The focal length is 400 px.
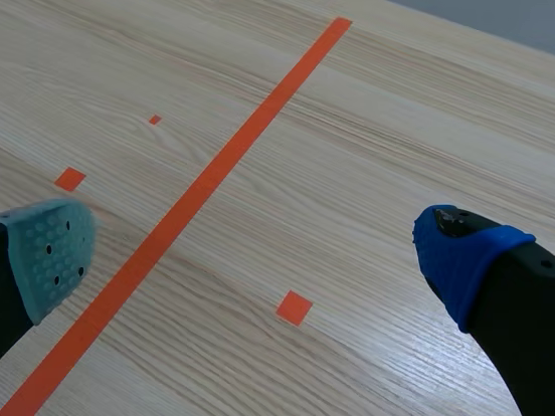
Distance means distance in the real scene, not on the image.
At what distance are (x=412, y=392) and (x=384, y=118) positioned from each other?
25.6cm

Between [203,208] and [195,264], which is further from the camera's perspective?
[203,208]

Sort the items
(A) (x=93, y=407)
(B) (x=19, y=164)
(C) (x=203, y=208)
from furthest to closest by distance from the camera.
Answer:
(B) (x=19, y=164), (C) (x=203, y=208), (A) (x=93, y=407)

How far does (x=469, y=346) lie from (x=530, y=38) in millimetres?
1098

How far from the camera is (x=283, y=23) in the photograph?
488 mm

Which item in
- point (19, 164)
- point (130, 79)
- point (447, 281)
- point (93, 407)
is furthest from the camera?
point (130, 79)

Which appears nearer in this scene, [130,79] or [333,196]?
[333,196]

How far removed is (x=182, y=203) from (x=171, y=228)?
25mm

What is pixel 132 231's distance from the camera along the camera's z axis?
0.324 metres

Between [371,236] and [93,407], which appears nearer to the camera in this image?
[93,407]

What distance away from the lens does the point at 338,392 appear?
10.02 inches

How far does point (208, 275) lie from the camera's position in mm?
302

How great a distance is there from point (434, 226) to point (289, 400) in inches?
7.71

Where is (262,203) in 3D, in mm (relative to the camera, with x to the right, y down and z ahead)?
(-12, -4, 338)

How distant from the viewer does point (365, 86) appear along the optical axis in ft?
1.383

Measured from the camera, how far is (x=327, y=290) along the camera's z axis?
29.4 cm

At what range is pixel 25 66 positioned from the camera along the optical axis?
1.466ft

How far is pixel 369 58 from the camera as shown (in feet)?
1.472

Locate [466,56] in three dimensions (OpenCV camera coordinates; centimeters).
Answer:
(22.2, -17.8, 45.1)

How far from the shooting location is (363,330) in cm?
27.7

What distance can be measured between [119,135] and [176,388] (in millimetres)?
244

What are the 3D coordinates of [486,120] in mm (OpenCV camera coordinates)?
(214, -90, 393)

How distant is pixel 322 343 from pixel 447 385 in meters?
0.087
